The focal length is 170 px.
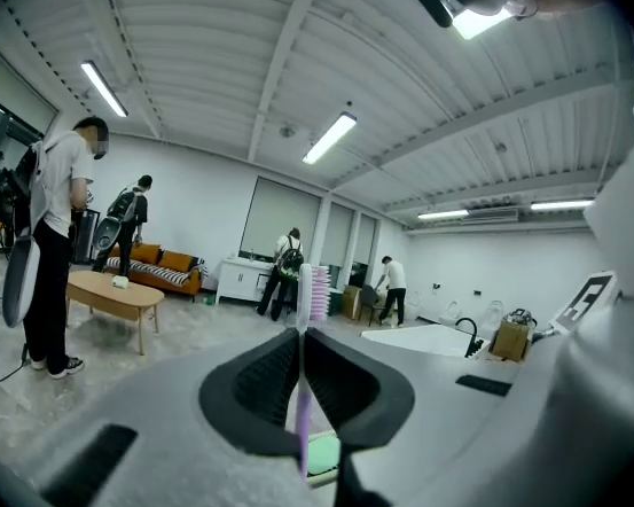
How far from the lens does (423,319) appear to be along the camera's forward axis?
15.076 ft

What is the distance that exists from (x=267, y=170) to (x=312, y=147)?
5.588ft

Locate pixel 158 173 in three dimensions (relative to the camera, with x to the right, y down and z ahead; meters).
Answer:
(-3.090, -1.563, 2.401)

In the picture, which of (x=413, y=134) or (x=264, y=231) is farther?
(x=264, y=231)

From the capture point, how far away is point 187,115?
1.88 metres

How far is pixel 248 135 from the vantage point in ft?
8.21

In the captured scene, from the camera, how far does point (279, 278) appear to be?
265.2 cm

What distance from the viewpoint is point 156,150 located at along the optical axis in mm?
2300

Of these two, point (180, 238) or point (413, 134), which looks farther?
point (180, 238)

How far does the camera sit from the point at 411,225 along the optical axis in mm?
5231

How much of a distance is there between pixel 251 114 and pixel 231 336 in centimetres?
303.1

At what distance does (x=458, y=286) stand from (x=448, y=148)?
366.0 cm

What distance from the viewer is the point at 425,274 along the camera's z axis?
4.89 metres

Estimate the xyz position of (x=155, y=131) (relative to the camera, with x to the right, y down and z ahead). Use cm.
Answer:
(-287.8, -221.1, 191.3)

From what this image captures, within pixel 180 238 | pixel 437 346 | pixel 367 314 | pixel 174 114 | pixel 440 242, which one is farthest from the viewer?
pixel 440 242

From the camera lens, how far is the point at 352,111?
5.804 ft

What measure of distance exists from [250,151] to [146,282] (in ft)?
9.44

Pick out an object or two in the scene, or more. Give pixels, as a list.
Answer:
- toothbrush [300, 428]
